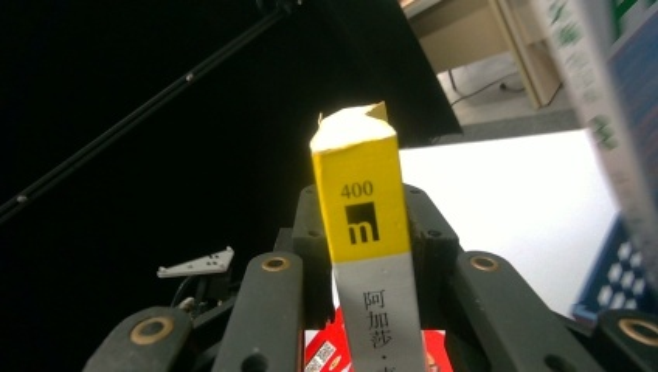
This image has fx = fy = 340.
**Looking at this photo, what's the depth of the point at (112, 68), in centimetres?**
109.9 centimetres.

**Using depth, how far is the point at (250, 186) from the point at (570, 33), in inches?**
50.0 inches.

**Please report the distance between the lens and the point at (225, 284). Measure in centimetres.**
41.3 centimetres.

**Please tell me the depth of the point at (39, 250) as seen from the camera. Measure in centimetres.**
102.7 centimetres.

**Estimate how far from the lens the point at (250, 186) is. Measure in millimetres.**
1345 millimetres.

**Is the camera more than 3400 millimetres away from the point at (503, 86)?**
No.

